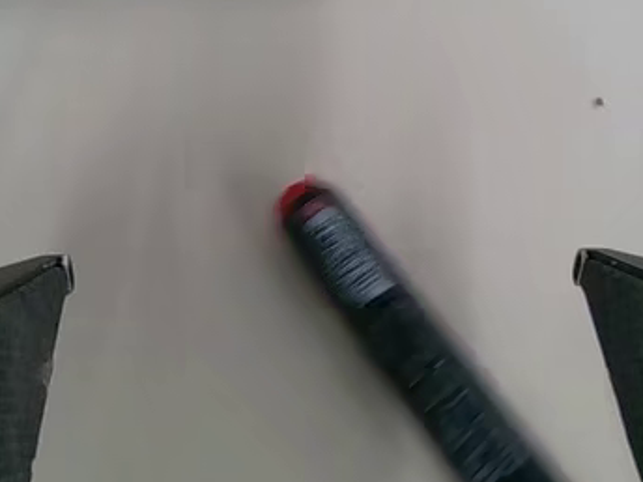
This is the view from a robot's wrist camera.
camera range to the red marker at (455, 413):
161mm
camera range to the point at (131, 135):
199mm
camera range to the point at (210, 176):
196mm
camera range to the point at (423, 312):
170mm
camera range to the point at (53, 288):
98mm
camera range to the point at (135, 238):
186mm
